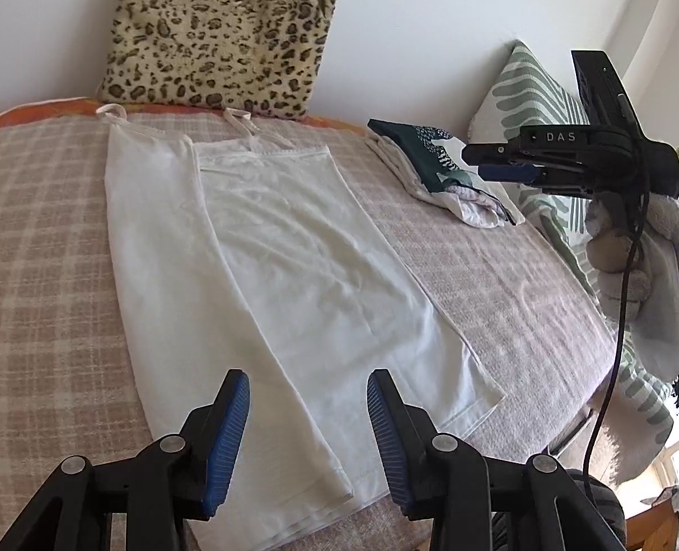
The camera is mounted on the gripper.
point (316, 331) distance to camera = 25.1 centimetres
the white camisole at (281, 297) depth (from camera) = 26.1 centimetres
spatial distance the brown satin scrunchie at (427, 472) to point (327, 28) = no brown satin scrunchie in view
